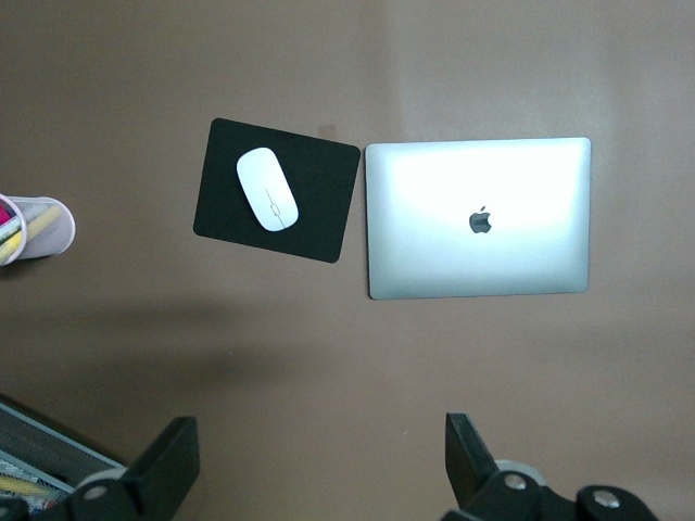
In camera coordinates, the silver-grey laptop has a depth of 22 in.
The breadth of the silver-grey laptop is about 8 in.
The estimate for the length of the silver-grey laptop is 12 in.
